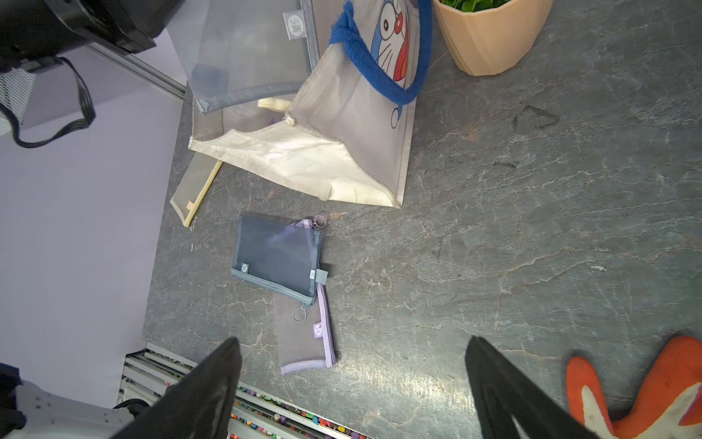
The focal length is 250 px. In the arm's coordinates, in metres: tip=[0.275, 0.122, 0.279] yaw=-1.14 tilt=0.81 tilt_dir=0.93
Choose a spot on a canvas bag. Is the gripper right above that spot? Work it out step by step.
Canvas bag: at (325, 142)
Spot straight below the gripper: (443, 299)
Offset right in the image ≈ -0.072 m
Offset up in the image ≈ 0.140 m
Image right, in the arm's axes = (cos(yaw), sin(yaw)) = (cos(-1.14), sin(-1.14)) = (0.418, -0.909)
Image up, in the arm's axes = (-sin(yaw), cos(yaw)) = (0.909, 0.418)
Move = offset right × image right + offset up × image up = -0.072 × (0.418, -0.909) + 0.140 × (0.909, 0.418) = (0.097, 0.124) m
New position = tip + move = (0.275, 0.122) + (0.097, 0.124) = (0.372, 0.246) m
Length of the move = √(0.097² + 0.124²) = 0.157 m
Lined up (within 0.02 m)? 0.157 ≥ 0.02, so no
